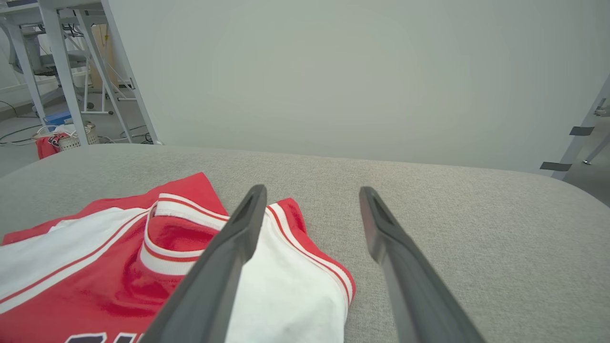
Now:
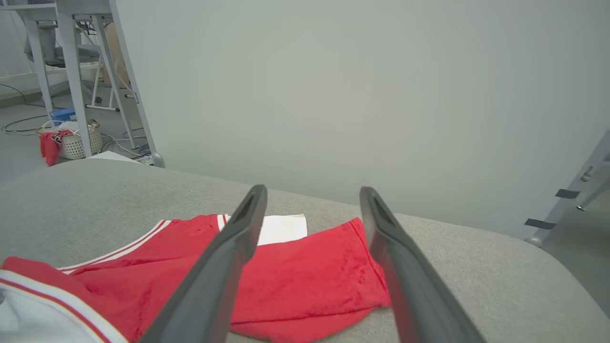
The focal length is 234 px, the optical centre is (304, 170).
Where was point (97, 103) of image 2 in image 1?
[89, 108]
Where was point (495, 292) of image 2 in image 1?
[531, 214]
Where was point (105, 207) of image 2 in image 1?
[115, 177]
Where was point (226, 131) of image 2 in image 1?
[228, 107]
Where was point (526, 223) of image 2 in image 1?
[541, 167]
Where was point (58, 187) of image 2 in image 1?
[63, 168]
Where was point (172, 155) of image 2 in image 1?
[174, 141]
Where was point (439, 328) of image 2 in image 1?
on the gripper
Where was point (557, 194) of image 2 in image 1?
[571, 132]
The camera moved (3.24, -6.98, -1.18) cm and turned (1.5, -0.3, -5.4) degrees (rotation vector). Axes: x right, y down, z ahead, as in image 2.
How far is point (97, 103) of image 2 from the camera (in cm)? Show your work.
Same point in image 1: (89, 108)
Lens distortion: too large to triangulate
Depth by eye ≈ 221.1 cm
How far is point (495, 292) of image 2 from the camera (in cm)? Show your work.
Same point in image 1: (531, 214)
Lens distortion: too large to triangulate
Depth by eye ≈ 29.2 cm
